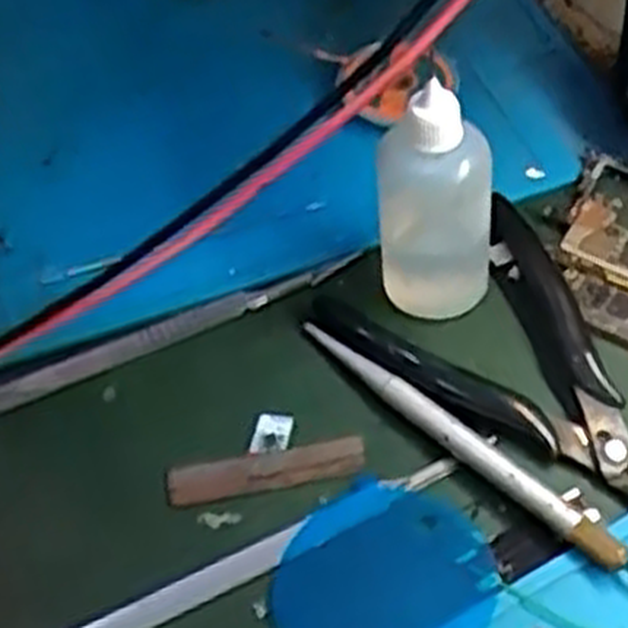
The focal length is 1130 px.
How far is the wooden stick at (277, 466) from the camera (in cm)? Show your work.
Endpoints: (166, 490), (364, 454)
Actual size ≈ 5.9 cm
Size in the image = √((364 − 166)² + (490 − 454)²) = 201 px
Distance = focal length × actual size / size in the image = 1130 × 5.9 / 201 = 33.2 cm
